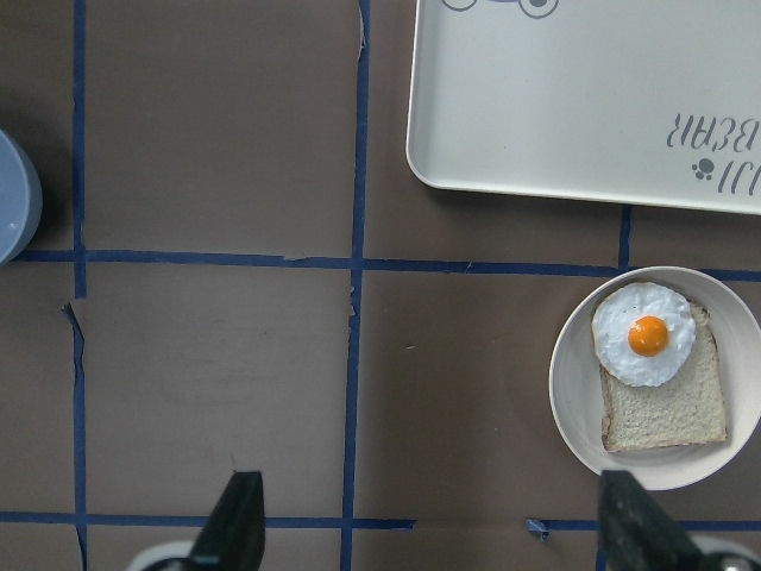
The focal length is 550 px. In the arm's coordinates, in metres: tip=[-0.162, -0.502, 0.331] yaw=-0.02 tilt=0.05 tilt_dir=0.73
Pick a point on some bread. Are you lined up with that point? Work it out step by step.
Bread: pixel (678, 413)
Going straight down, the gripper lands at: (383, 325)
Offset right in the image ~ 0.264 m
Offset up in the image ~ -0.080 m
Image right, in the arm's axes = (cos(yaw), sin(yaw)) = (cos(-0.02), sin(-0.02)) = (1.000, -0.020)
Image up, in the arm's axes = (-sin(yaw), cos(yaw)) = (0.020, 1.000)
Move = offset right * image right + offset up * image up = 0.264 * (1.000, -0.020) + (-0.080) * (0.020, 1.000) = (0.262, -0.085) m
Goal = tip + move = (-0.162, -0.502) + (0.262, -0.085) = (0.100, -0.587) m
Distance to move = sqrt(0.262**2 + (-0.085)**2) = 0.275 m
Lined up (within 0.02 m)? 0.275 >= 0.02, so no
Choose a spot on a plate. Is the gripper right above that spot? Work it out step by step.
Plate: pixel (674, 466)
Going straight down, the gripper lands at: (383, 325)
Offset right in the image ~ 0.264 m
Offset up in the image ~ -0.131 m
Image right, in the arm's axes = (cos(yaw), sin(yaw)) = (cos(-0.02), sin(-0.02)) = (1.000, -0.020)
Image up, in the arm's axes = (-sin(yaw), cos(yaw)) = (0.020, 1.000)
Move = offset right * image right + offset up * image up = 0.264 * (1.000, -0.020) + (-0.131) * (0.020, 1.000) = (0.261, -0.136) m
Goal = tip + move = (-0.162, -0.502) + (0.261, -0.136) = (0.099, -0.638) m
Distance to move = sqrt(0.261**2 + (-0.136)**2) = 0.294 m
Lined up (within 0.02 m)? 0.294 >= 0.02, so no
